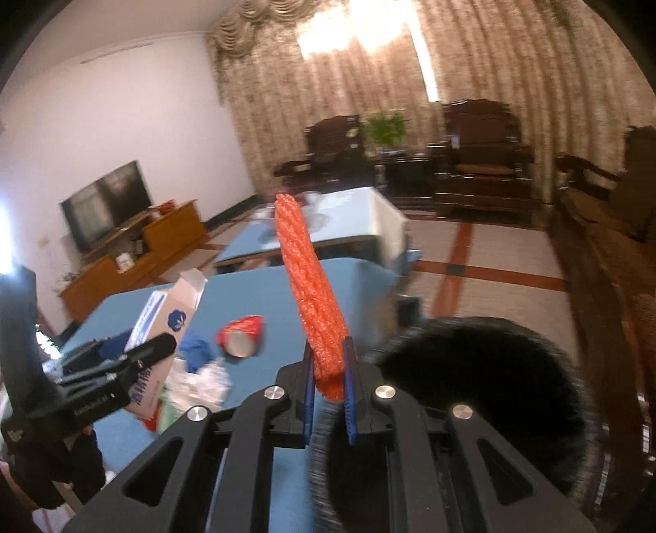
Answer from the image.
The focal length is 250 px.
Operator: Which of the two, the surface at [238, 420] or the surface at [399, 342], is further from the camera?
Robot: the surface at [399, 342]
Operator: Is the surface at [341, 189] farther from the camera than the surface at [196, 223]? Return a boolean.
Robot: false
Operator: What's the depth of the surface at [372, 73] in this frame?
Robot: 1.98 m
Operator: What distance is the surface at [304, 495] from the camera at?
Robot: 0.19 m
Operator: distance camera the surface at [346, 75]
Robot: 2.13 m
